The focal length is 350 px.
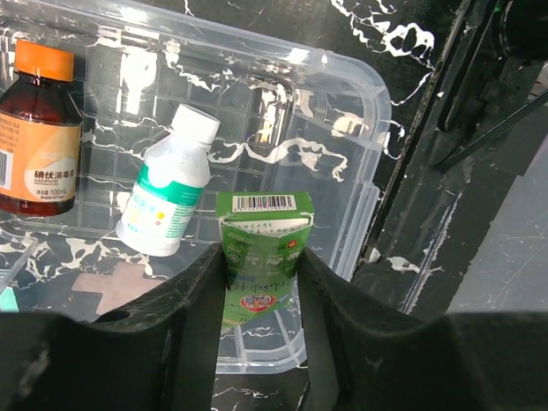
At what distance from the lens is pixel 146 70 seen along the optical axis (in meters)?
0.232

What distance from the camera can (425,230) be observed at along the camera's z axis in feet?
1.111

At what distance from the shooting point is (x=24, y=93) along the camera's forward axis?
0.613 ft

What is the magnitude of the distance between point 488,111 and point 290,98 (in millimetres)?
176

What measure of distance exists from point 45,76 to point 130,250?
140 millimetres

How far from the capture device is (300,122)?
0.270 m

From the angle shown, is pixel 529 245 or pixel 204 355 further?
pixel 529 245

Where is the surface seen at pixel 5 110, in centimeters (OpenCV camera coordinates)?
(-14.8, -5.2, 18.5)

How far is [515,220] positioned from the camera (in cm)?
36.0

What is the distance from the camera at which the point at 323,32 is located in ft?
0.820

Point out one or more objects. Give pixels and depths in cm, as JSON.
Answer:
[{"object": "kit", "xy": [342, 90], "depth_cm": 16.7}, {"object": "green label", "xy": [166, 191], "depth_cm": 21.8}, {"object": "small green carton", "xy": [258, 249], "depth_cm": 12.7}, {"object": "orange cap", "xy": [44, 61], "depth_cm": 18.6}]

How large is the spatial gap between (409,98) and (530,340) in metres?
0.284

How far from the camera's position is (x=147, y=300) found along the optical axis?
0.084 m

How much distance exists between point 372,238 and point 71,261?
0.261 metres

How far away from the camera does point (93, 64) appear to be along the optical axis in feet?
0.733

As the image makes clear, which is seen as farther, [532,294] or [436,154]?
[532,294]

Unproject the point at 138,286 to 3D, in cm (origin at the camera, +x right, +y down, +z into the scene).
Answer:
(-11.4, 6.8, 28.8)

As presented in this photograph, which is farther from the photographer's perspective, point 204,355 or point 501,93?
point 501,93
